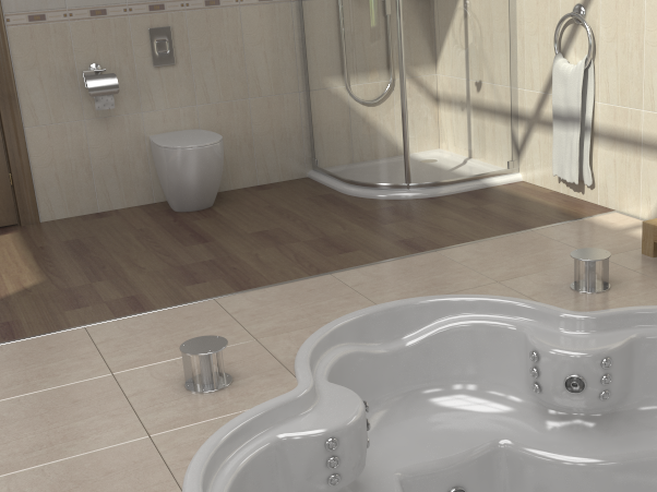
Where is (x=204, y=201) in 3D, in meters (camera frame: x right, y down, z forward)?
(-0.65, -0.23, 5.13)

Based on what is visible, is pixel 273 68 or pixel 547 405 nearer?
pixel 547 405

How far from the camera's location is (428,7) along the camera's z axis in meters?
4.83

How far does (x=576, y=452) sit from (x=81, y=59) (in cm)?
325

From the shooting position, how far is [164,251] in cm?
450

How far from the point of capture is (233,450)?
2719mm

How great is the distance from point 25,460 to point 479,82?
320 centimetres

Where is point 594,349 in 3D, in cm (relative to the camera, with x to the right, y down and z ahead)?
(89, 35, 319)

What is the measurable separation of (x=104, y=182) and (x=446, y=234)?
196cm

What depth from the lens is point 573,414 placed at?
11.0ft

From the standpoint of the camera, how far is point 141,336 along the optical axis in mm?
3502

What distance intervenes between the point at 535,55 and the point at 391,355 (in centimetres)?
214

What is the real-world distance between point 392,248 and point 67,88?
1.98 metres

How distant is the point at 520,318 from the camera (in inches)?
137

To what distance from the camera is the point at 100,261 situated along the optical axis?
4.43 m

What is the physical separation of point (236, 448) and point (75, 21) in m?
3.03

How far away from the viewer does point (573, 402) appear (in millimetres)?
3246

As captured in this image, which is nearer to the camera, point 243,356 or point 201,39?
point 243,356

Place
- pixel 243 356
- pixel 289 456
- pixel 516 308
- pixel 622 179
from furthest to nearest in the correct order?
1. pixel 622 179
2. pixel 516 308
3. pixel 243 356
4. pixel 289 456

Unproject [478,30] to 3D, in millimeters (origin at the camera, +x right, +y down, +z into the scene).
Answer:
(772, -1110, 4960)

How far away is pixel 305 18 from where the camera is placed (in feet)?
17.7

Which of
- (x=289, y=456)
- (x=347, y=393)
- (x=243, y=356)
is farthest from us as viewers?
(x=243, y=356)

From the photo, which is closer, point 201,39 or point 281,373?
point 281,373
